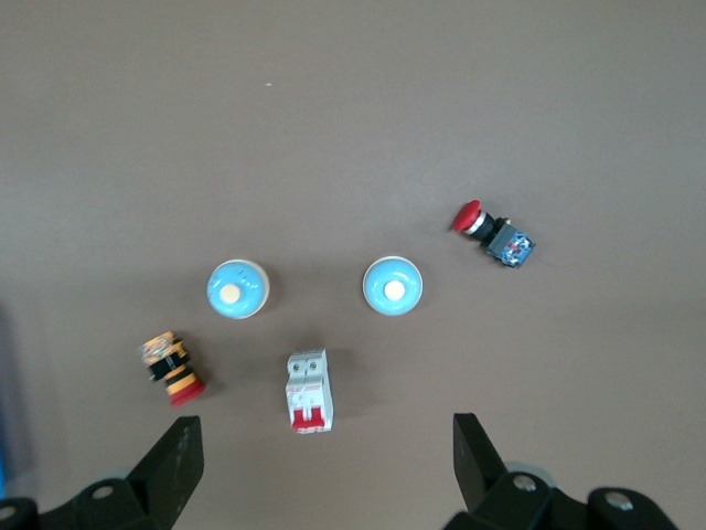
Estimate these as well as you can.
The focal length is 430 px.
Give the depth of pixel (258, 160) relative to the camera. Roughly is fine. ~46 centimeters
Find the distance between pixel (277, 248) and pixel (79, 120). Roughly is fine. ~25 centimeters
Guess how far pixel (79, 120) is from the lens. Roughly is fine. ~46 centimeters
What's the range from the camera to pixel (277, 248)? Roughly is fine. ~47 centimeters
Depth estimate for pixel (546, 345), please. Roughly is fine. ~47 centimeters
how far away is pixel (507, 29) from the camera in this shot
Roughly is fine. ~44 centimeters
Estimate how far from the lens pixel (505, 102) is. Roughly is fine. ~44 centimeters
